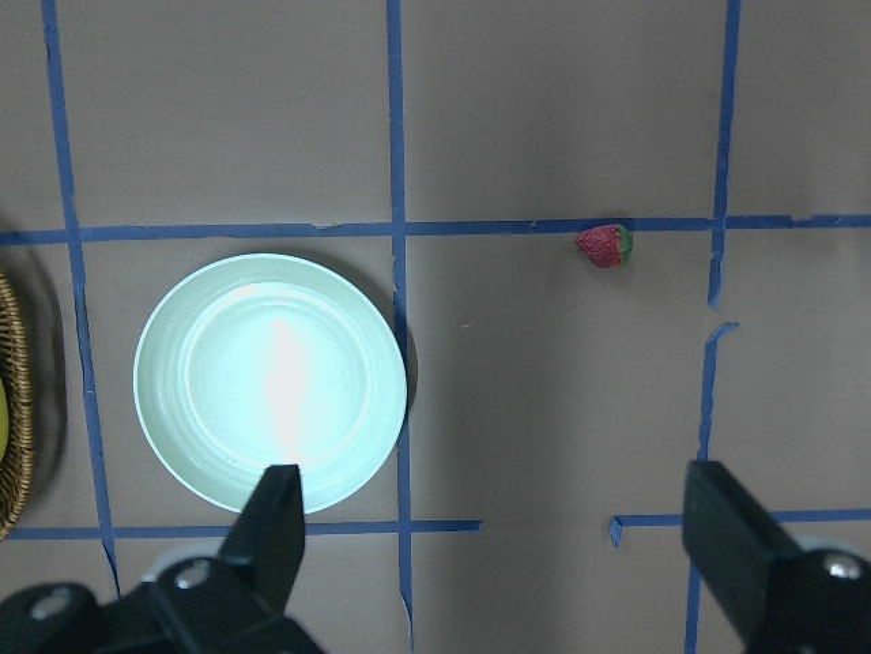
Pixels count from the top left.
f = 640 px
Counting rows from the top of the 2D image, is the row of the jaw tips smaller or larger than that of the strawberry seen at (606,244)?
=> larger
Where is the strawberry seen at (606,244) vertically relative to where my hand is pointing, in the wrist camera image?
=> 1.4 in up
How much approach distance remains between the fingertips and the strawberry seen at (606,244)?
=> 11.7 in
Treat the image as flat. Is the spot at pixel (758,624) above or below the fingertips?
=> below
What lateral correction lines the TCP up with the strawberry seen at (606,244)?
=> 3.6 in to the right
